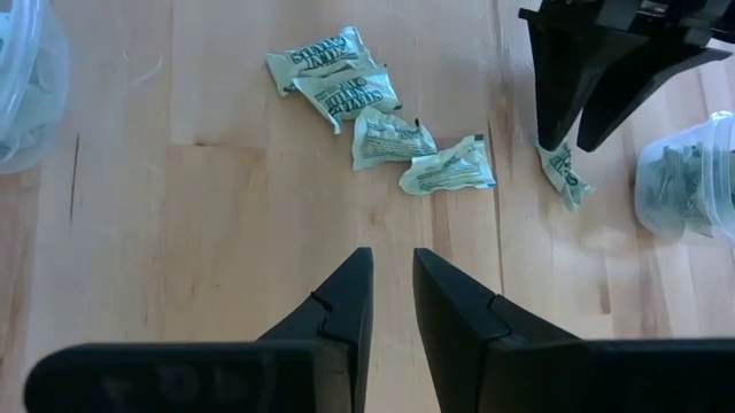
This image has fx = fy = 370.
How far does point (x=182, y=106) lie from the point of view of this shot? About 17.1 cm.
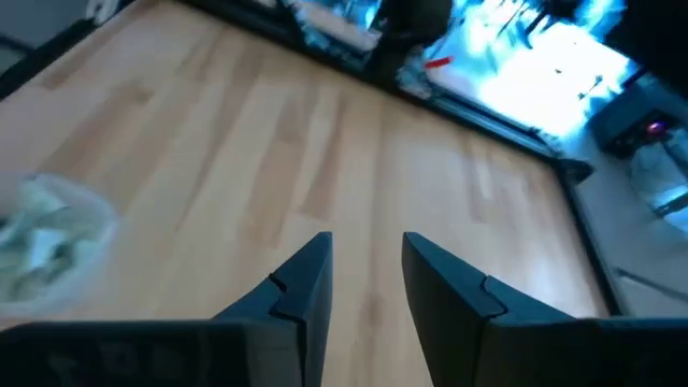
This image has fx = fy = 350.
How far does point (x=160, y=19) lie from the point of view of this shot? About 47.0 cm.
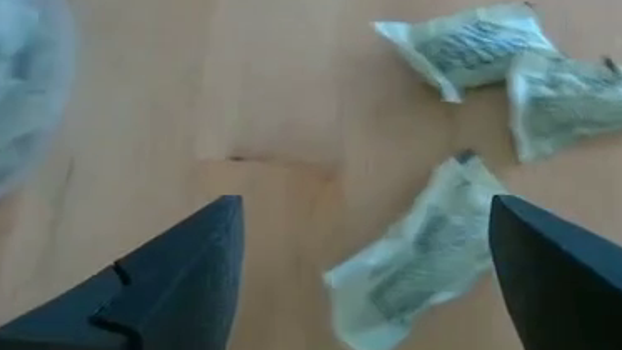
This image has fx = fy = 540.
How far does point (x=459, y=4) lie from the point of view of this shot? About 17.7 cm.
